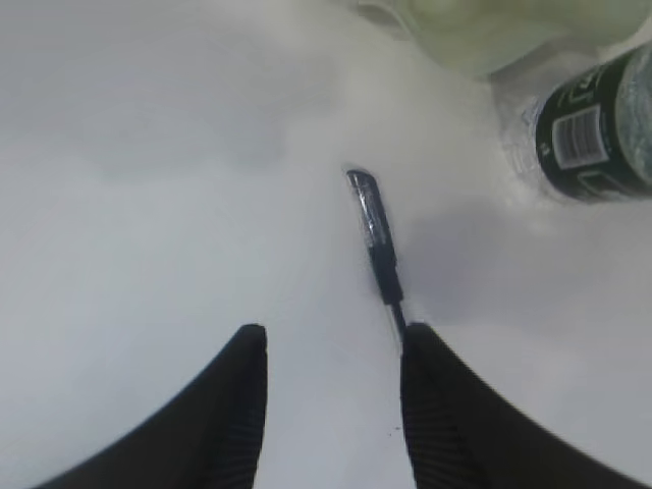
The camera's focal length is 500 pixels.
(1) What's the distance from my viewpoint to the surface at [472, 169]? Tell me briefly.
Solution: It's 254 millimeters away.
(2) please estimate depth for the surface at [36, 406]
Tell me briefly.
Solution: The depth is 230 millimeters.
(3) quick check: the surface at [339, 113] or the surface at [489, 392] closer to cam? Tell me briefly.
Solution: the surface at [489, 392]
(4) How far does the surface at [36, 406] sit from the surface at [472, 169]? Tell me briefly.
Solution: About 235 millimeters apart.
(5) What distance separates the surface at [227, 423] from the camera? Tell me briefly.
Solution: It's roughly 82 millimeters from the lens.
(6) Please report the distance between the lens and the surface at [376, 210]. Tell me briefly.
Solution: 243 millimeters.
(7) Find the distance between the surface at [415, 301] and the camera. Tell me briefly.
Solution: Looks like 252 millimeters.
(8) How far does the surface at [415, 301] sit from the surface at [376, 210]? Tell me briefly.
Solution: 51 millimeters or so.
